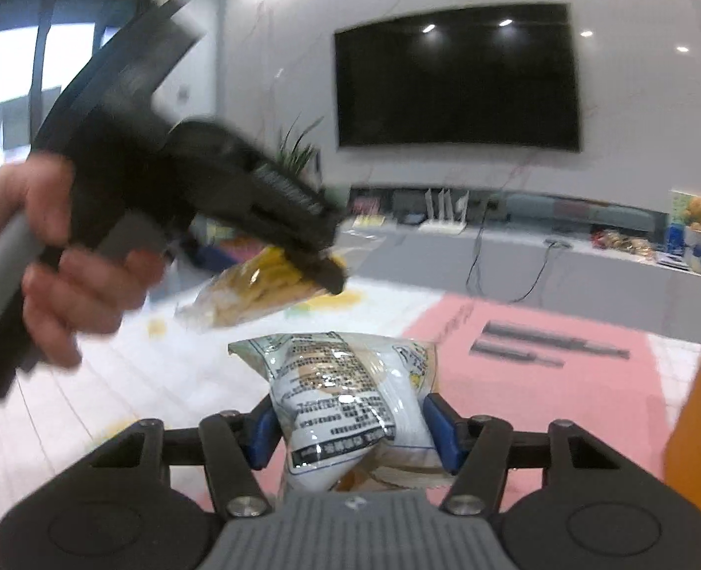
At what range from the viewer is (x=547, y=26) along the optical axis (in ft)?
3.58

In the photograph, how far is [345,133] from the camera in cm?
180.2

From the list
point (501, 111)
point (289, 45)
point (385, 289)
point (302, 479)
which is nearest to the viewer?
point (302, 479)

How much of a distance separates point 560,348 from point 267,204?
1.068ft

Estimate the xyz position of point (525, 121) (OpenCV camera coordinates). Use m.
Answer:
(0.708, -0.682, 1.297)

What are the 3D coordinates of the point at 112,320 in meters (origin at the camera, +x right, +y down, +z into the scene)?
(-0.106, 0.014, 0.141)

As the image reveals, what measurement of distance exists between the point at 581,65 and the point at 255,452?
1.75 m

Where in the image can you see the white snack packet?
(343,399)

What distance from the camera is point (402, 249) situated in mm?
1612

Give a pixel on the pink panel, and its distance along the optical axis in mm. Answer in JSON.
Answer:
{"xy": [551, 399], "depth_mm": 257}

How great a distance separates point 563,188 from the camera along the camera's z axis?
137.4 centimetres

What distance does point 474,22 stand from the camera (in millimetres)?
1260

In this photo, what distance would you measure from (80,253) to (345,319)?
33.7cm

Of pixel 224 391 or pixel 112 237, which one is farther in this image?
pixel 224 391

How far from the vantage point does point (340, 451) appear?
0.304 ft

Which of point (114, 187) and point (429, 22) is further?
point (429, 22)

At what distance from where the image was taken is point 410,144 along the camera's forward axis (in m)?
1.63

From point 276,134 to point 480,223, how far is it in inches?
54.24

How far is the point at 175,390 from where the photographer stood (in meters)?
0.30
